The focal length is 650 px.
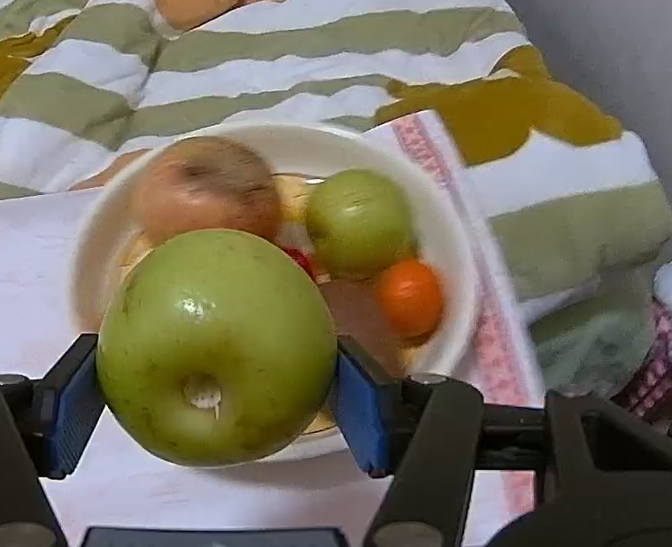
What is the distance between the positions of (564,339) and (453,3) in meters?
0.462

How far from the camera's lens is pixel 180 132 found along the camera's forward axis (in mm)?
677

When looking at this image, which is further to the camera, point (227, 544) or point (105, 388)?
point (105, 388)

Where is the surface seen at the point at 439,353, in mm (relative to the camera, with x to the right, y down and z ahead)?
(47, 36, 295)

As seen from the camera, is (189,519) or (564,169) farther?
(564,169)

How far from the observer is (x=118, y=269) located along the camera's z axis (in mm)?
336

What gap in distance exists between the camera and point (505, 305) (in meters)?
0.333

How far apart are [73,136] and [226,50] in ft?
0.803

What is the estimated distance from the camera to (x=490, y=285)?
1.124 ft

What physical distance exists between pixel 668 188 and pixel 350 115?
0.481 metres

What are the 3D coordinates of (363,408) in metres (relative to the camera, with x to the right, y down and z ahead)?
(0.005, 0.023, 0.113)

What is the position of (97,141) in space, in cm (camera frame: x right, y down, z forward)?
(-25.1, -13.9, 65.9)

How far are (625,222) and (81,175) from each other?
0.524 m

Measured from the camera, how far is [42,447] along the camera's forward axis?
96mm

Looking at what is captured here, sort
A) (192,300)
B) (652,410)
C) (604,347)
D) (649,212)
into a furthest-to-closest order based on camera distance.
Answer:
(652,410) → (604,347) → (649,212) → (192,300)

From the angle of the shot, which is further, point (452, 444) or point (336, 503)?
point (336, 503)

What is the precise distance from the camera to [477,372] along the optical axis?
31.7 centimetres

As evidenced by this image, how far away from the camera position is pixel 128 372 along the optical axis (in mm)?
117

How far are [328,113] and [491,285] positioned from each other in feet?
1.103

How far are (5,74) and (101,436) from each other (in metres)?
0.574

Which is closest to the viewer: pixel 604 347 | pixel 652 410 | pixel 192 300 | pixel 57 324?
pixel 192 300

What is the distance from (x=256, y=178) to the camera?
1.018 feet

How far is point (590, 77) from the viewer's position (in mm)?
943
